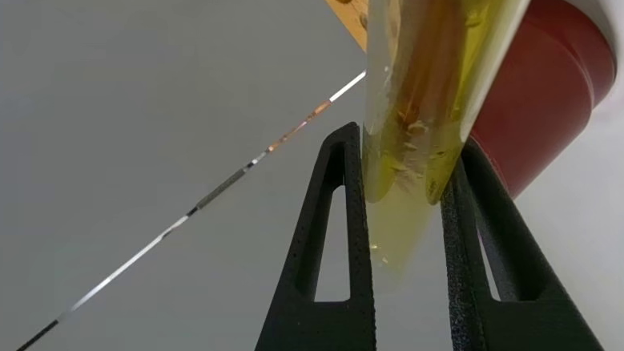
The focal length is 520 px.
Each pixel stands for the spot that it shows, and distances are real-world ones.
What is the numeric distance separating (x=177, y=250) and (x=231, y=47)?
16.7 centimetres

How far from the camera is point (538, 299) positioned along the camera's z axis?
0.079m

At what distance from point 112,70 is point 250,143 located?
11.8 cm

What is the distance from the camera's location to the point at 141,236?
41.5 centimetres

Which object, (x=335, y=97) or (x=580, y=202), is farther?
(x=335, y=97)

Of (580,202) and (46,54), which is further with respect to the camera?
(46,54)

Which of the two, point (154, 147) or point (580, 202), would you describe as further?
point (154, 147)

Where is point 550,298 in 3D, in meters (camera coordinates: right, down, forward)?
(0.038, 0.019, 0.078)

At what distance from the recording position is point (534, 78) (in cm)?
22.0

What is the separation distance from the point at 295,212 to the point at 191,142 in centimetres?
10.1

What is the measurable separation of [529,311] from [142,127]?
37.8cm

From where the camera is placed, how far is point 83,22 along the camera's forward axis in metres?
0.403

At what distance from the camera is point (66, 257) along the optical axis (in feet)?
1.332

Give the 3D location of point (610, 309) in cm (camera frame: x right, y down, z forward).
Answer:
(25.2, 11.3, 41.6)

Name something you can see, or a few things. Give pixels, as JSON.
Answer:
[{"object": "tube", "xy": [441, 36]}]

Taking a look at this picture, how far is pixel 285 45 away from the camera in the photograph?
0.431 m

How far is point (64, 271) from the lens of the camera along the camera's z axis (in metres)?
0.406

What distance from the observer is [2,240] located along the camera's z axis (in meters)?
0.398
